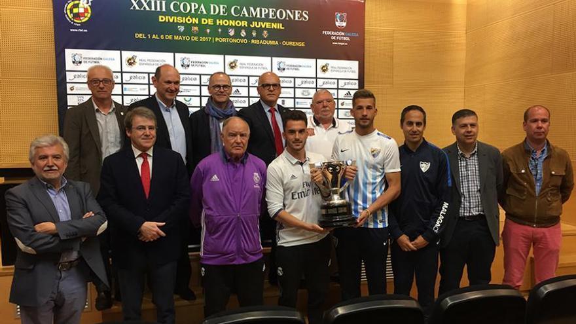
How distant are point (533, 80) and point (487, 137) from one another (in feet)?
3.16

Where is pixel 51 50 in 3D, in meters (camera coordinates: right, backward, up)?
(-2.56, -4.43, 1.21)

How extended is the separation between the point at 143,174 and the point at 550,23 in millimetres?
4583

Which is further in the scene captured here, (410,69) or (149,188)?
(410,69)

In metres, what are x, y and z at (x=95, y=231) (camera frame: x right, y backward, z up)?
(-1.03, -2.19, -0.37)

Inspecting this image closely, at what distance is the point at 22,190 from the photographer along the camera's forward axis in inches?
82.1

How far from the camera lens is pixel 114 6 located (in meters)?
4.26

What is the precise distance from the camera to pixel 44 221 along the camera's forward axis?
2.08 metres

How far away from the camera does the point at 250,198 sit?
2.50 metres

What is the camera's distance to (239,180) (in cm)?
250

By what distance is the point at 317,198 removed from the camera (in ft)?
8.61

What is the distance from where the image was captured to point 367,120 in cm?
269

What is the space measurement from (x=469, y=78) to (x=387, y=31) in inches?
54.1

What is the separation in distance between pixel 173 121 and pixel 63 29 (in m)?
2.08

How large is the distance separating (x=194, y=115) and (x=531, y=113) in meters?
2.57

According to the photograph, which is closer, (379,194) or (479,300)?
(479,300)

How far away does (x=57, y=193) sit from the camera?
2.18 meters

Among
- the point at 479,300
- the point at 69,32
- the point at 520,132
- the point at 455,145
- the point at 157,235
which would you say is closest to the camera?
the point at 479,300

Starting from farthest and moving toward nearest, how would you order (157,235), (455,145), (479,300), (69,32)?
1. (69,32)
2. (455,145)
3. (157,235)
4. (479,300)

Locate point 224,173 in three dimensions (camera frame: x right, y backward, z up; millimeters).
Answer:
(-390, -2498, -72)

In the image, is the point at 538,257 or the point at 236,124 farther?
the point at 538,257

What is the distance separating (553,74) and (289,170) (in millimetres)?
3628

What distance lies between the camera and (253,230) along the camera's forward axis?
2543 mm
